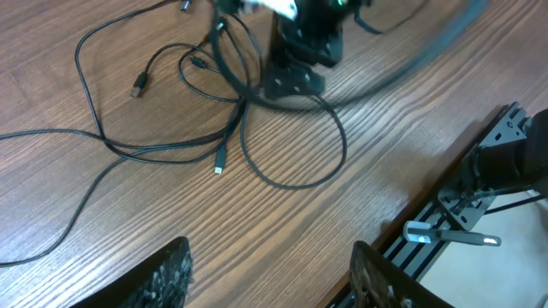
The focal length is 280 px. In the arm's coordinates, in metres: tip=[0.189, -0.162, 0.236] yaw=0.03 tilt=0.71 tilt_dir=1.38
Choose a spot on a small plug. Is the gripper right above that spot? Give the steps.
Small plug: at (139, 84)
Where the gripper would land: (234, 230)
Gap right in the picture ≈ -0.125 m
Gap up in the picture ≈ 0.173 m
Picture right, in the arm's axes = (cos(yaw), sin(yaw)) = (cos(0.03), sin(0.03)) = (1.000, 0.030)
Picture up, in the arm's axes = (-sin(yaw), cos(yaw)) = (-0.030, 1.000)
Move = gap right · picture right + gap up · picture up = -0.125 · (1.000, 0.030) + 0.173 · (-0.030, 1.000) = (-0.130, 0.169) m
Target = tip + move = (0.189, -0.162) + (-0.130, 0.169) = (0.059, 0.007) m
Length of the move = √((-0.130)² + 0.169²) = 0.213 m
Lined up (within 0.02 m)? 0.213 ≥ 0.02, so no
